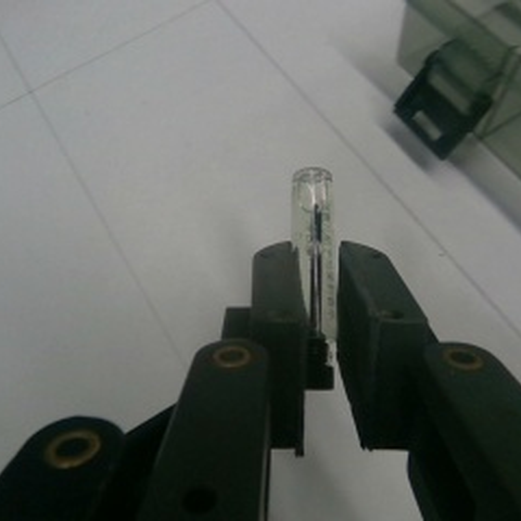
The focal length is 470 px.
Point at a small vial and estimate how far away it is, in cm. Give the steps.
Position in the image: (313, 205)
Endpoints: (309, 168), (316, 332)
Span in pixels = sqrt((316 - 309)^2 + (332 - 168)^2) = 164 px
True span ≈ 3.3 cm
Depth = focal length * true span / span in pixels = 470 * 3.3 / 164 = 9.5 cm
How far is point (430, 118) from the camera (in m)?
0.16
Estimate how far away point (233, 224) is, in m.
0.17
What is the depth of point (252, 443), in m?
0.05
